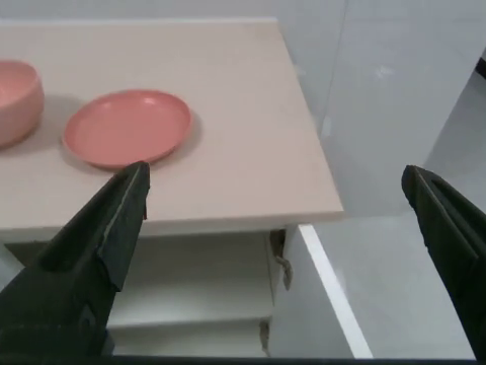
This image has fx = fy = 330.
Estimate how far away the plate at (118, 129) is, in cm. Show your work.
Actual size ≈ 17.3 cm
Endpoints: (63, 140), (191, 116)
Apparent size = √((191 − 63)² + (140 − 116)²) = 130 px
Depth = focal length × actual size / apparent size = 330 × 17.3 / 130 = 43.9 cm
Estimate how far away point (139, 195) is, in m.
0.112
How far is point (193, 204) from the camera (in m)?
0.393
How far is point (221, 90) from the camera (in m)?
0.572
